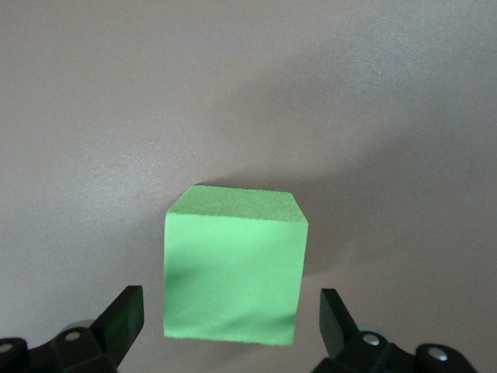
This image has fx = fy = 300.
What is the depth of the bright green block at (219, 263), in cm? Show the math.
Real size ≈ 5.9 cm
Opposite edges: (165, 260), (302, 269)
Size in pixels = √((302 − 165)² + (269 − 260)²) = 137 px
Depth = focal length × real size ÷ size in pixels = 300 × 5.9 ÷ 137 = 12.9 cm
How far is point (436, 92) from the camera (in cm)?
17.3
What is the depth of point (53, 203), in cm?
18.6
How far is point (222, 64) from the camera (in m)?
0.17
